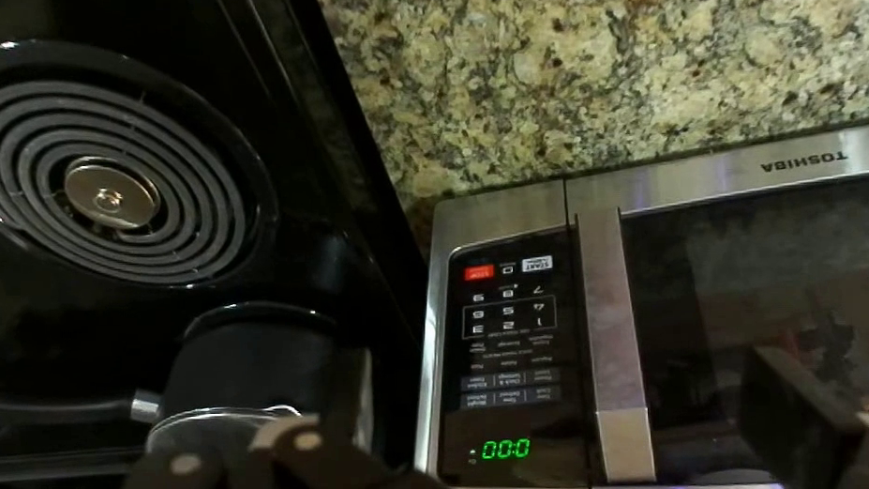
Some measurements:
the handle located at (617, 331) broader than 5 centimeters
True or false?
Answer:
false
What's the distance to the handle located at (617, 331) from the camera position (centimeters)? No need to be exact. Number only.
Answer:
41
